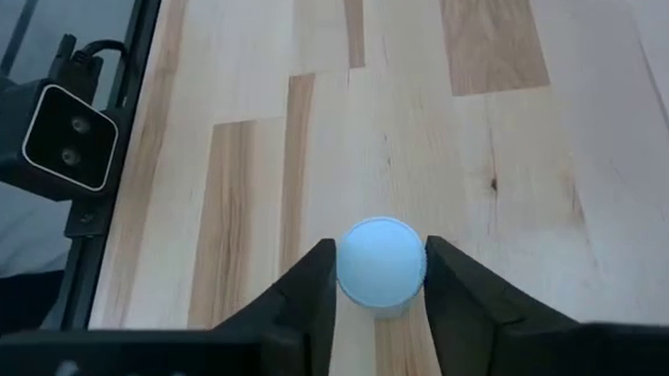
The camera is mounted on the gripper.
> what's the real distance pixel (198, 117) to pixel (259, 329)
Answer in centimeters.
The distance is about 18.7 cm.
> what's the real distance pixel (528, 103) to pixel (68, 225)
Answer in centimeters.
The distance is about 24.7 cm.
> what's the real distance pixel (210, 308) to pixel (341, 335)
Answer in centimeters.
The distance is about 6.4 cm.
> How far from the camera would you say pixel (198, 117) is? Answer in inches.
8.7 in.
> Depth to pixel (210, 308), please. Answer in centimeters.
About 17.7 cm.
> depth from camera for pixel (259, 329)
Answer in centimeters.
5.8 cm, roughly.
